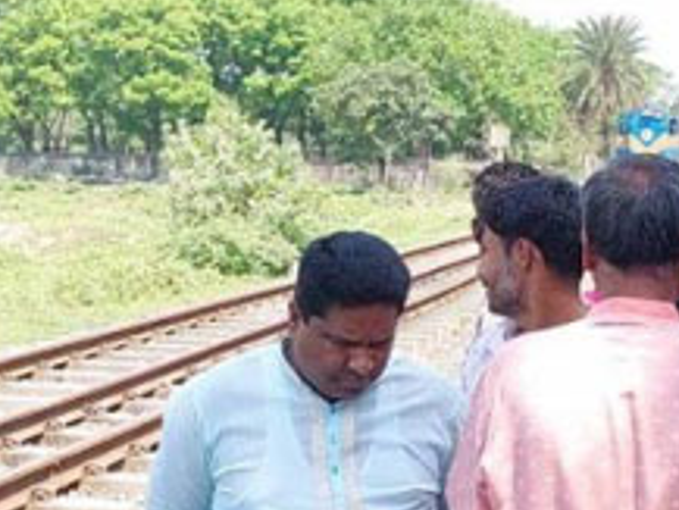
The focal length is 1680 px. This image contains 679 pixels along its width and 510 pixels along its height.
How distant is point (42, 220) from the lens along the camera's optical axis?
42.1m

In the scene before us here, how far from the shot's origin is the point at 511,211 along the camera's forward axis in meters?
3.92

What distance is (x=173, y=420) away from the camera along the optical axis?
364 centimetres

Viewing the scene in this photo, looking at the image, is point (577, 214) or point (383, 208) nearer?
point (577, 214)

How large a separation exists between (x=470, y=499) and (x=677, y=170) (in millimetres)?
793

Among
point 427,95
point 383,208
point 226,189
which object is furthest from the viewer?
point 427,95

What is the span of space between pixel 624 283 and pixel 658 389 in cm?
25

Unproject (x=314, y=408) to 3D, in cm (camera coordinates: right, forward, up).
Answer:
(-5, 354, -32)

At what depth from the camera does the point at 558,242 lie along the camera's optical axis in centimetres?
387

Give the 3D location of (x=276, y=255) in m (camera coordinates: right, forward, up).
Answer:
(-1.08, 28.75, -0.01)

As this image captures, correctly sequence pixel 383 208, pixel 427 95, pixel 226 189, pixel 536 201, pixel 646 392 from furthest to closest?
pixel 427 95 → pixel 383 208 → pixel 226 189 → pixel 536 201 → pixel 646 392

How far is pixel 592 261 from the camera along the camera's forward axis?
10.9ft

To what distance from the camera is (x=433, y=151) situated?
71.7 m

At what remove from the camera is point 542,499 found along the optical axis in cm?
312

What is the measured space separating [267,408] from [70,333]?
48.3 ft

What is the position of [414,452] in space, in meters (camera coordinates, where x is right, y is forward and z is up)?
(0.16, 3.59, -0.42)

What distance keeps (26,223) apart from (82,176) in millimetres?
32297

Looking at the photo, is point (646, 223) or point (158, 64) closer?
point (646, 223)

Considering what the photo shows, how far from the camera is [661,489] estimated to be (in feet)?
10.2

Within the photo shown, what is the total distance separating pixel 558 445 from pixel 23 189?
2321 inches

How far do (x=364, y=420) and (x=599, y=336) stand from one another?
0.61m

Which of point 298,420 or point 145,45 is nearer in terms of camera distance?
point 298,420

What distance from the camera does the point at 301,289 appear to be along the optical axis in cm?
353
